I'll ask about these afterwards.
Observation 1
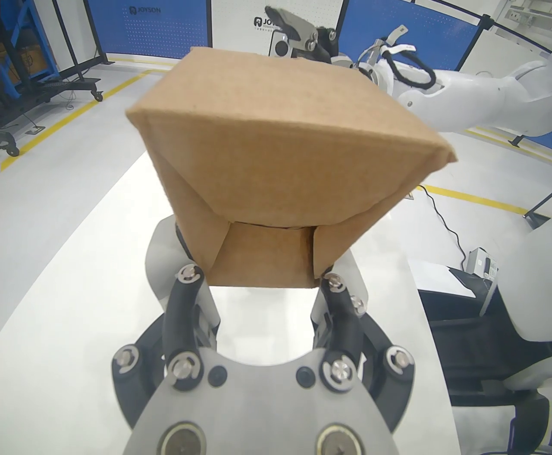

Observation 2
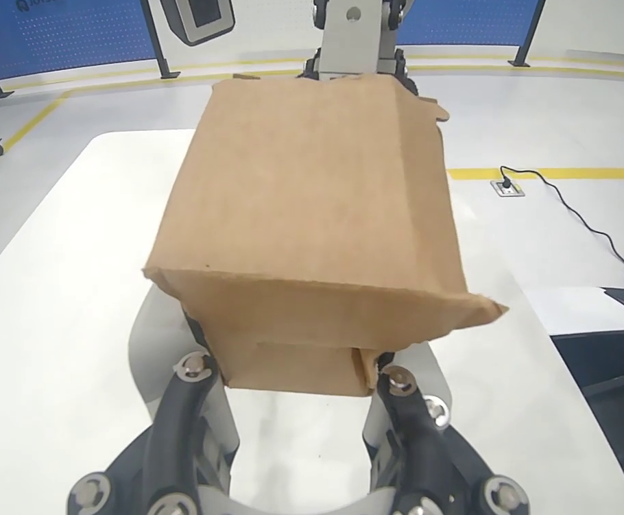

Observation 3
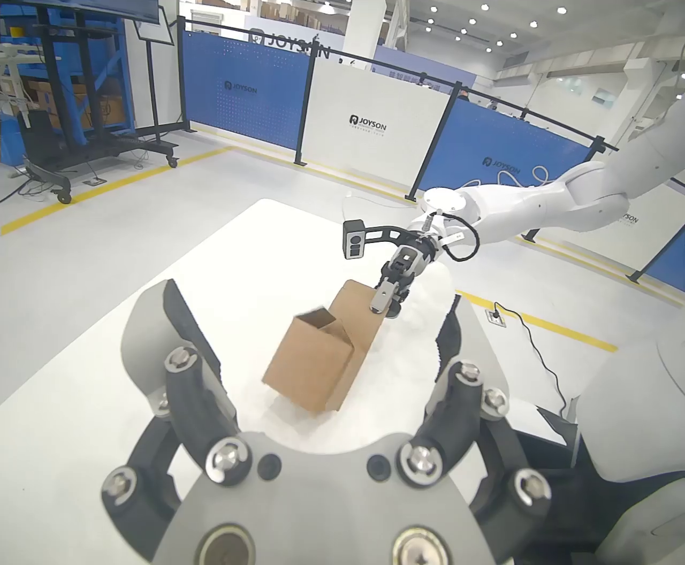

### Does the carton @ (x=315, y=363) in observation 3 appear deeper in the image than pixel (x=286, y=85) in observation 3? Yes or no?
No

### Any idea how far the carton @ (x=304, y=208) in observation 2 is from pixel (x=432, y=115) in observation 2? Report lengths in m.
0.06 m

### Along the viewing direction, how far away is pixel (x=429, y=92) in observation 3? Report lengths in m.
2.40 m

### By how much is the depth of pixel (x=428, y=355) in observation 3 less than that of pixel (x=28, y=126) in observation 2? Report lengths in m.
1.76 m

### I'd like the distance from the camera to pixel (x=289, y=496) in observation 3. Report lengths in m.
0.05 m

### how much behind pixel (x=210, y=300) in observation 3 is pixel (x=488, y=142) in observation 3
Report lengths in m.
2.09 m

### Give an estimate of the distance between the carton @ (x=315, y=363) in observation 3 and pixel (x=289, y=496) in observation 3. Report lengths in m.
0.24 m

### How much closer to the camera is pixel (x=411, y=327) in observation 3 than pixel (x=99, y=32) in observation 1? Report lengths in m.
1.82 m

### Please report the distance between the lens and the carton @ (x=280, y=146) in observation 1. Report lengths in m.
0.05 m

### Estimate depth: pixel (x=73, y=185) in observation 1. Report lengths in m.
1.18 m

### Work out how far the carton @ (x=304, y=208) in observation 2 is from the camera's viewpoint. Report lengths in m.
0.08 m

